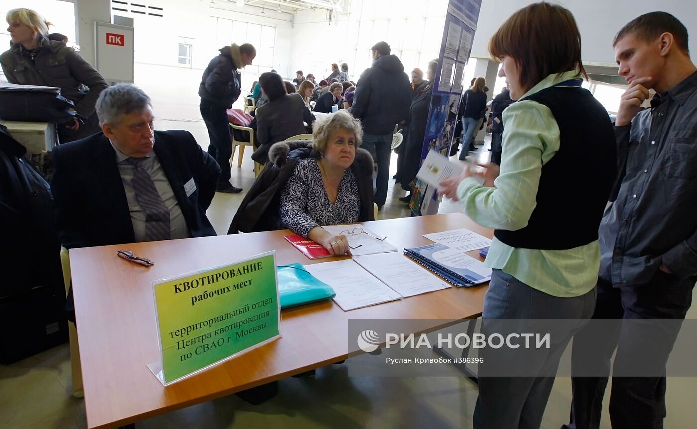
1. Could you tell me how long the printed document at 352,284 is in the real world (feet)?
Approximately 1.0 ft
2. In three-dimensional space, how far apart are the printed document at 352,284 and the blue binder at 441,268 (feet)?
Approximately 1.2 ft
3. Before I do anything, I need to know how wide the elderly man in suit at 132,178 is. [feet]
Approximately 1.9 ft
